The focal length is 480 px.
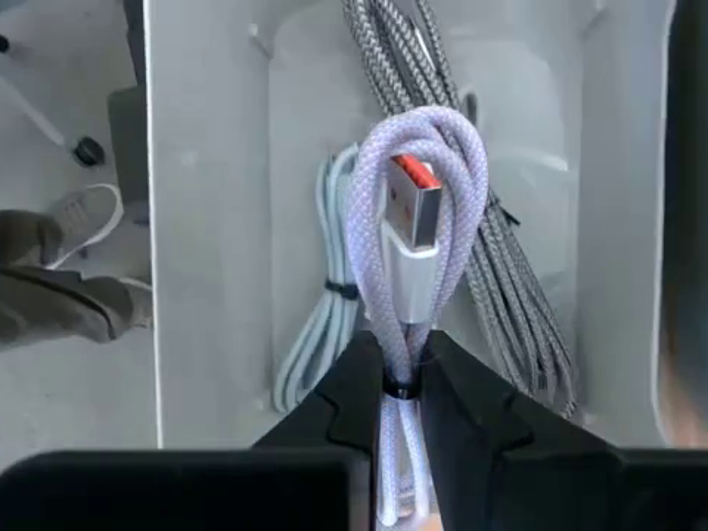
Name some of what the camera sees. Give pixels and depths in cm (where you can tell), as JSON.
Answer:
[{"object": "grey tray", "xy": [207, 221], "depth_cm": 15.3}, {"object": "USB cable", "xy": [394, 342]}]

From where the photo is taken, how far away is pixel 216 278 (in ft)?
0.521

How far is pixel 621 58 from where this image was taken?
155 mm

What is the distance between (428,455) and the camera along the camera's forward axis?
0.288 ft

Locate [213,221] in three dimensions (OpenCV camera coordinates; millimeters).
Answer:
(-46, -14, 156)

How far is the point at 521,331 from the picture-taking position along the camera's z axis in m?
0.174

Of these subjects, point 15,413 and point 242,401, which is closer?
point 242,401

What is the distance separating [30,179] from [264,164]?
116.4 centimetres

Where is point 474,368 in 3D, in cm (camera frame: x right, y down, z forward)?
(2.1, 1.8, 8.4)

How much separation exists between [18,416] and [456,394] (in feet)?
4.481

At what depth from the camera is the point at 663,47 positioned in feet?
0.424

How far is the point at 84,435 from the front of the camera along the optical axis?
42.93 inches

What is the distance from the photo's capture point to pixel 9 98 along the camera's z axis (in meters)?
1.088

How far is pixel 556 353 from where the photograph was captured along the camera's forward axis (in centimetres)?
17.5

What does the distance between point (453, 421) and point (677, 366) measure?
123 mm

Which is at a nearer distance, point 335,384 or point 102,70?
point 335,384

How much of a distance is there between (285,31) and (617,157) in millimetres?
133

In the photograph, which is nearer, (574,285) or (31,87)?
(574,285)
